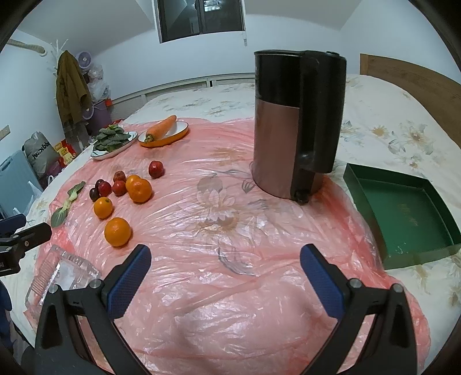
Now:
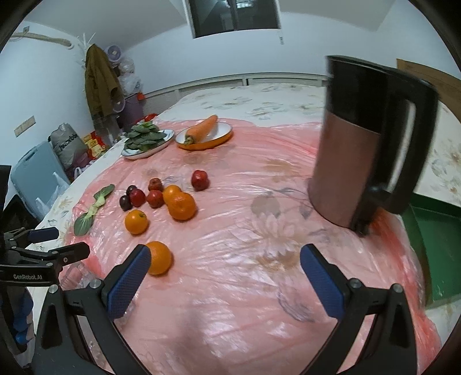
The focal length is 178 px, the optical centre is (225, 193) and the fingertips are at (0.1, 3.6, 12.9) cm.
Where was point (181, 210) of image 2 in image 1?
[139, 192]
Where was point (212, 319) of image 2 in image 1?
[160, 273]
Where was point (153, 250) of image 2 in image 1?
[115, 224]
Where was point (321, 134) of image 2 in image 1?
[255, 120]
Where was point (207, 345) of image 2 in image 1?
[156, 296]
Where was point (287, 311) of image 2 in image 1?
[226, 266]
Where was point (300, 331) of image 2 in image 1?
[239, 281]
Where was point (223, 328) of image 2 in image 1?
[170, 280]
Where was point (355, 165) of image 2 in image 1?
[283, 140]
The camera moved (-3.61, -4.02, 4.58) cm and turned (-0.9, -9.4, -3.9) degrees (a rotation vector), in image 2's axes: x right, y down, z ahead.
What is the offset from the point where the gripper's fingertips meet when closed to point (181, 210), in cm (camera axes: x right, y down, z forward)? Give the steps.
In image 1: (139, 192)
Lens distortion: small
Without the rotation = (139, 192) rotated by (0.9, 9.4, 3.9) degrees = (173, 185)
Disparity in y = 185 - 210 = -25 px
Pixels from centre = 185 - 193 = -8 px
Depth = (focal length * move down - pixels from centre * move ahead) / disparity = (178 * (-4.02) - (-8) * 4.58) / (-25) = (-715.56 - (-36.64)) / (-25) = -678.92 / (-25) = 27.2 cm
Right of the camera ~ -6.9 cm
Down from the camera ~ 2.6 cm
Offset = (right, down, depth) - fingertips = (-6.9, 2.6, 27.2) - (0.1, 3.6, 12.9) = (-7.0, -1.0, 14.3) cm
Would closing now pinch that exact spot? no
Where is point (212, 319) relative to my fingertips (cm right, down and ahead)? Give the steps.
In image 1: (160, 273)
Lens distortion: too large to triangulate
Depth ~ 14.5 cm
Right of the camera ~ -1.3 cm
Down from the camera ~ 12.6 cm
Offset = (right, down, depth) - fingertips = (-1.3, 12.6, 14.5) - (0.1, 3.6, 12.9) = (-1.4, 9.0, 1.6) cm
Would closing now pinch that exact spot? no
